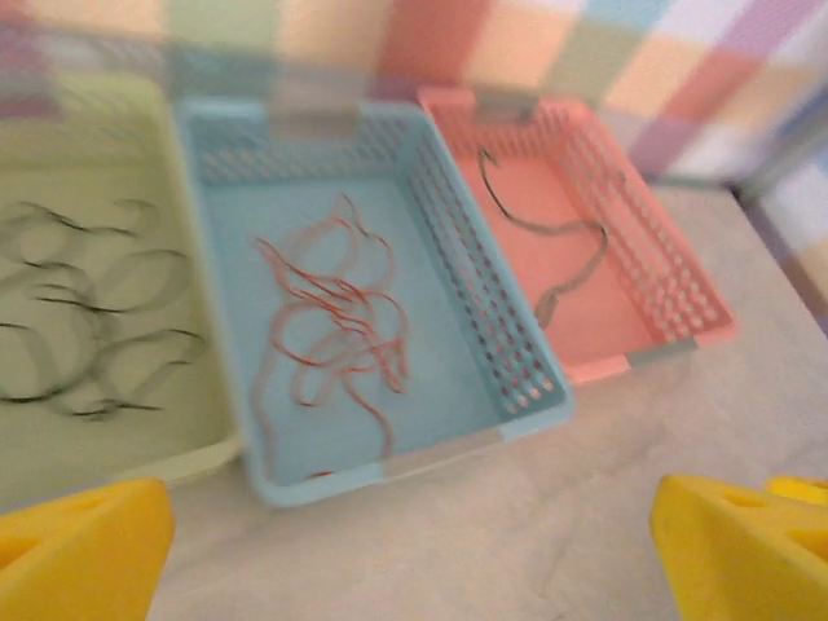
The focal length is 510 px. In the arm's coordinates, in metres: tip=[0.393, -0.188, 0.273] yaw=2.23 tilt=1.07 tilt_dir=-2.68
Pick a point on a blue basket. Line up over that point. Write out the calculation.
Blue basket: pixel (487, 384)
Going straight down, the gripper lands at: (265, 600)
Gap right in the image ≈ 0.152 m
Gap up in the image ≈ 0.155 m
Image right, in the arm's axes = (cos(yaw), sin(yaw)) = (cos(2.23), sin(2.23)) = (-0.612, 0.790)
Image up, in the arm's axes = (-sin(yaw), cos(yaw)) = (-0.790, -0.612)
Move = gap right × image right + gap up × image up = 0.152 × (-0.612, 0.790) + 0.155 × (-0.790, -0.612) = (-0.215, 0.025) m
New position = tip + move = (0.393, -0.188) + (-0.215, 0.025) = (0.178, -0.163) m
Distance to move = √((-0.215)² + 0.025²) = 0.216 m
Lined up before moving (within 0.02 m)? 0.216 ≥ 0.02, so no
